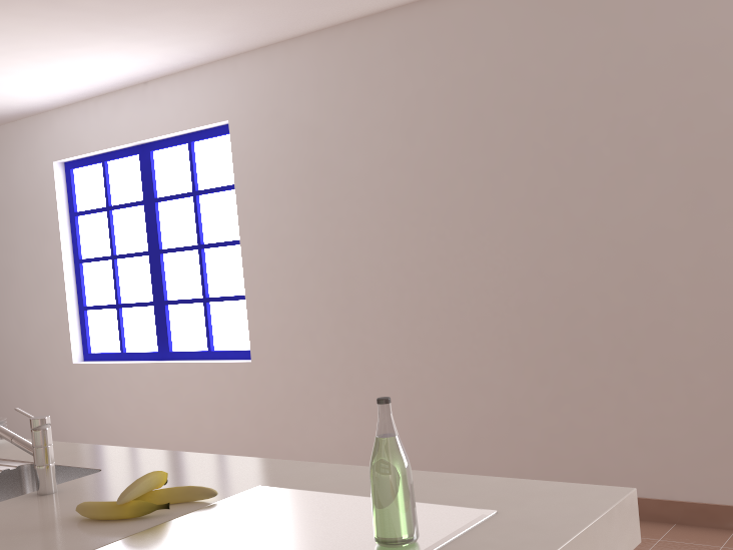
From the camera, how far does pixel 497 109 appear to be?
4217mm

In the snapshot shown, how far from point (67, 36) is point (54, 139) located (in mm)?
1930

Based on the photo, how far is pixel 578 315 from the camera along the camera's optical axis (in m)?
4.06

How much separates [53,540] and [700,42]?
3.18m

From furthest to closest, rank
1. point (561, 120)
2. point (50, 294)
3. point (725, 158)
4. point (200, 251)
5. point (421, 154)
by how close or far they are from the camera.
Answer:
point (50, 294) > point (200, 251) > point (421, 154) > point (561, 120) > point (725, 158)

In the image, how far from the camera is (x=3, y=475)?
2282mm

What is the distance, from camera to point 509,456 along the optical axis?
14.1 ft

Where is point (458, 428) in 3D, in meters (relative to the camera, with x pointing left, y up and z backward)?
(-0.46, -0.76, -4.45)

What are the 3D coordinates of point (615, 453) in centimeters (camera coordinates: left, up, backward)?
(-111, -79, -401)

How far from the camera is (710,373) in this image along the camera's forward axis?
3749mm

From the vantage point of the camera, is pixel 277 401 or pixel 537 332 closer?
pixel 537 332

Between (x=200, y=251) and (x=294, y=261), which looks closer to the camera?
(x=294, y=261)

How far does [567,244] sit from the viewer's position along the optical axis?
4066mm

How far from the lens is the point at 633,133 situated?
386cm

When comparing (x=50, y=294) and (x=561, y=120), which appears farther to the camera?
(x=50, y=294)

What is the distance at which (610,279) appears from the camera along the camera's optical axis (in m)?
3.96

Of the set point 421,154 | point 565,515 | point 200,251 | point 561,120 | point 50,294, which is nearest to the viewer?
point 565,515

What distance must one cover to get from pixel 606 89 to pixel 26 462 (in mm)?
2829

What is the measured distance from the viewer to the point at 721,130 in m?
3.66

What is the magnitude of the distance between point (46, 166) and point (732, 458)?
15.7 feet

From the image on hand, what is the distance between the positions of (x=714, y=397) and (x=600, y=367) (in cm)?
49

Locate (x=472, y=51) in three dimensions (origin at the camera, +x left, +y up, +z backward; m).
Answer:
(-0.50, 1.07, -4.27)

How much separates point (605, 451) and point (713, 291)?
86cm
